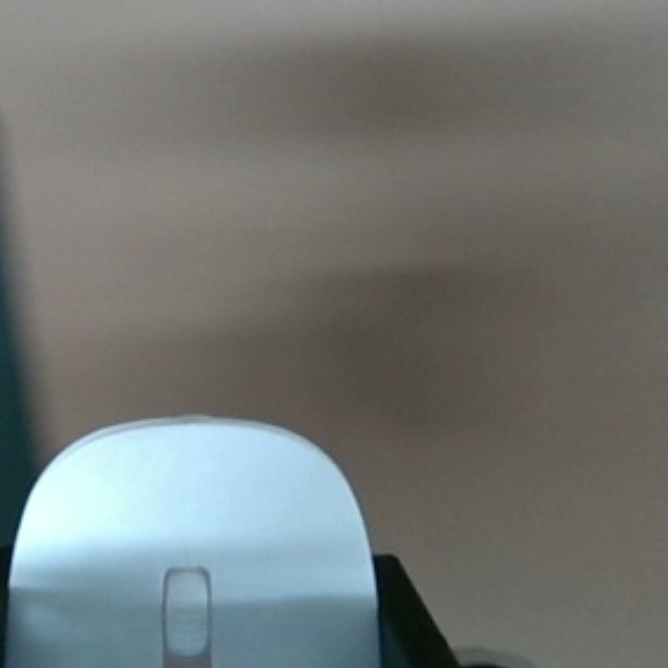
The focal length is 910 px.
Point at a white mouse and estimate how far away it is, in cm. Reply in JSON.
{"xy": [191, 615], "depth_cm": 13.3}
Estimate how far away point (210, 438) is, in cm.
14.2
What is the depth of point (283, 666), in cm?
13.1
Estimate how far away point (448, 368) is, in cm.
29.5
